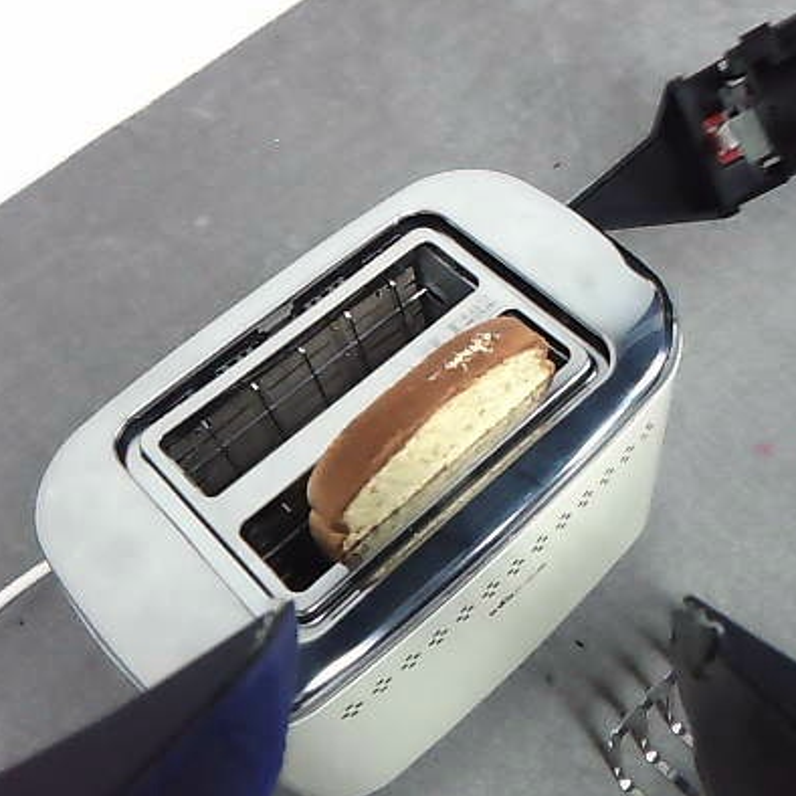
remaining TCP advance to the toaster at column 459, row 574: 0.173 meters
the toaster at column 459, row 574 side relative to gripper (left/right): left
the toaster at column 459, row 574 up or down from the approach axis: down
